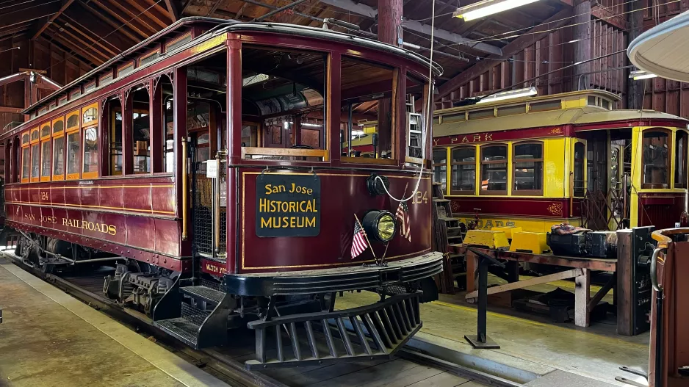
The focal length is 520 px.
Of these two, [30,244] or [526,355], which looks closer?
[526,355]

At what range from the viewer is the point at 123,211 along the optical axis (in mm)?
6180

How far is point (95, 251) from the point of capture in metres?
8.77

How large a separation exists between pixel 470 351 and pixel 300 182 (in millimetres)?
2370

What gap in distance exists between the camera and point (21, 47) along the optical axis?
18.8m

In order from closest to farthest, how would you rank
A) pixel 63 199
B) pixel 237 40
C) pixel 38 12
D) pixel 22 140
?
pixel 237 40 → pixel 63 199 → pixel 22 140 → pixel 38 12

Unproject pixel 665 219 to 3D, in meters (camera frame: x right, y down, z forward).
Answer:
(5.76, 0.47, 9.39)

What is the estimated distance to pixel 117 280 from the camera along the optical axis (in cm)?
705

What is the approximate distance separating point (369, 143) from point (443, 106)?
745 cm

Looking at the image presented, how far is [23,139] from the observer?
10609 millimetres

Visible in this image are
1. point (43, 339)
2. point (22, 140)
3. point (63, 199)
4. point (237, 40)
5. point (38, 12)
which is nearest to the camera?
point (237, 40)

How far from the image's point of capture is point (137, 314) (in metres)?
6.51

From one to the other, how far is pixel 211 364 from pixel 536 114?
25.1ft

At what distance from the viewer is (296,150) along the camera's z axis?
14.2 ft

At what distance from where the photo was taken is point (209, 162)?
4.57 meters

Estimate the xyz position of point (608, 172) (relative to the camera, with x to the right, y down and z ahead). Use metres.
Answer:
(5.08, -0.41, 10.08)

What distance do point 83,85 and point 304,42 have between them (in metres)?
4.67

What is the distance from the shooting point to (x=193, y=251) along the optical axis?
16.9 feet

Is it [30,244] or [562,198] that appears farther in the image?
[30,244]

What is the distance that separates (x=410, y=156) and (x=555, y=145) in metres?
5.23

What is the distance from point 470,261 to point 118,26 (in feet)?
43.7

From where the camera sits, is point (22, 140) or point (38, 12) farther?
point (38, 12)

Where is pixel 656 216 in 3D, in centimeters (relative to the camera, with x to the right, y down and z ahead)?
(551, 42, 926)
